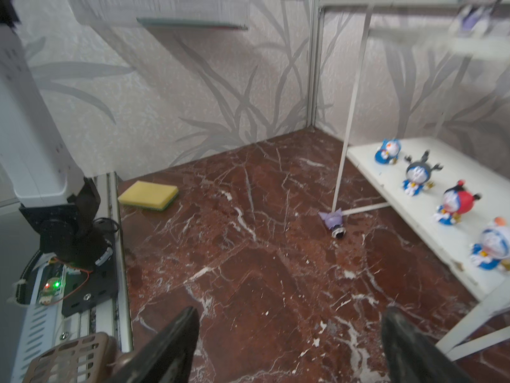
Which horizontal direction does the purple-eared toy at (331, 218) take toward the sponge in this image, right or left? Left.
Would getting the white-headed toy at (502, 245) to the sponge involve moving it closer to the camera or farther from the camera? Farther.
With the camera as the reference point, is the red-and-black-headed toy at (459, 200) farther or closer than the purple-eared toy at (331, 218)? Closer.
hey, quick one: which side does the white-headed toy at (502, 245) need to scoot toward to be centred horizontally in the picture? Left.
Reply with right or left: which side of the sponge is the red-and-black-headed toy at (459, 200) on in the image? Right.
